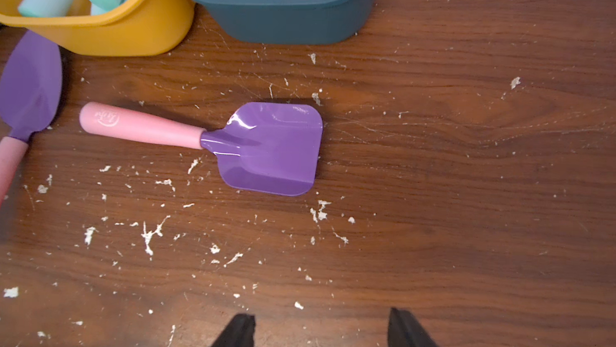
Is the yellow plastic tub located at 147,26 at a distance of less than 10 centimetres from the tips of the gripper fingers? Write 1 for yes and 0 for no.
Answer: 0
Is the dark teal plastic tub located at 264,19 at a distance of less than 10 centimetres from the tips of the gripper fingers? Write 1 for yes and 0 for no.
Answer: 0
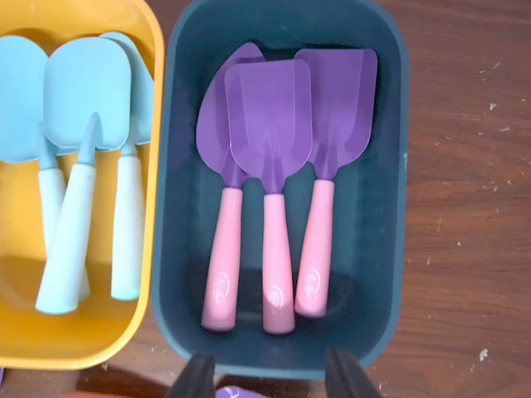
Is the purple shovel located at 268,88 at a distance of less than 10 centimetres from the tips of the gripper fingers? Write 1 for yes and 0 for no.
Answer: 0
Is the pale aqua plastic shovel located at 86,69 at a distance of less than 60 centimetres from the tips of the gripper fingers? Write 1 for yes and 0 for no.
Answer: 1
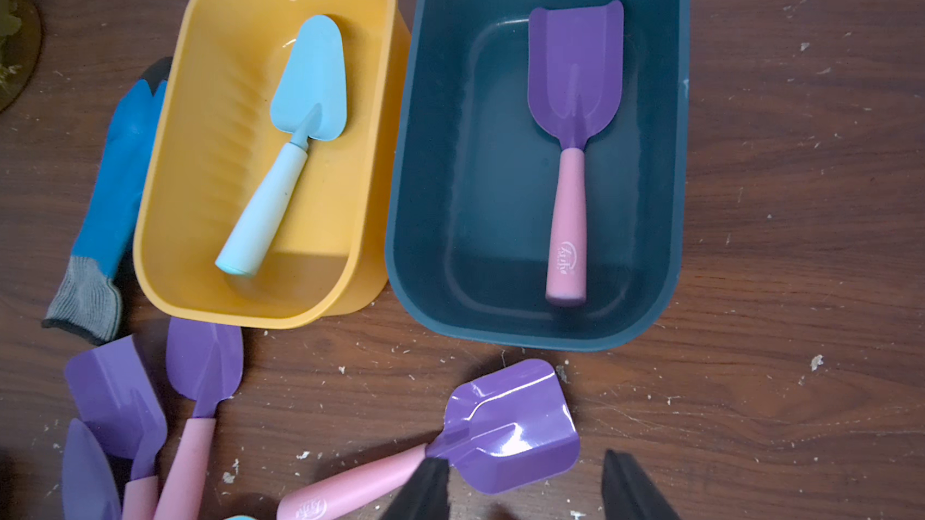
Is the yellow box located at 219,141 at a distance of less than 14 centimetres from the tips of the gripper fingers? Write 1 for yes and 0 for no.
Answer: 0
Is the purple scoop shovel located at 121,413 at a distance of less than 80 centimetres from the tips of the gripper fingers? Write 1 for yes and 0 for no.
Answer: 1
